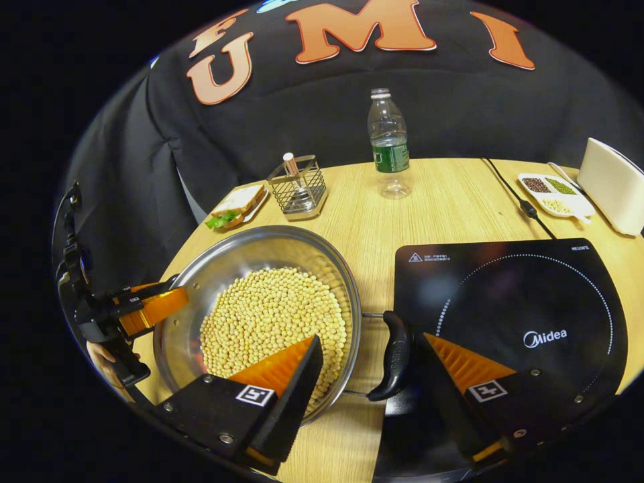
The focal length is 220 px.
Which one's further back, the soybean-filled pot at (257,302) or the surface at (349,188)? Depth comparison of the soybean-filled pot at (257,302) and the surface at (349,188): the farther is the surface at (349,188).
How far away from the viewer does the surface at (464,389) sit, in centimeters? The distance from the camera to the surface at (464,389) is 5.6 cm.
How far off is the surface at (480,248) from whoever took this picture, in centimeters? Relative to the camera, the surface at (480,248) sits at a depth of 17.3 cm.
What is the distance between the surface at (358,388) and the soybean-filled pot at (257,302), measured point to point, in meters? A straight line from the surface at (358,388) to the soybean-filled pot at (257,302) would be 0.160 m long.
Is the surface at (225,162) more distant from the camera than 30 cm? yes
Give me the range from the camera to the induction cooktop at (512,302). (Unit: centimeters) The z-distance from the camera to the induction cooktop at (512,302) is 12.0 cm.
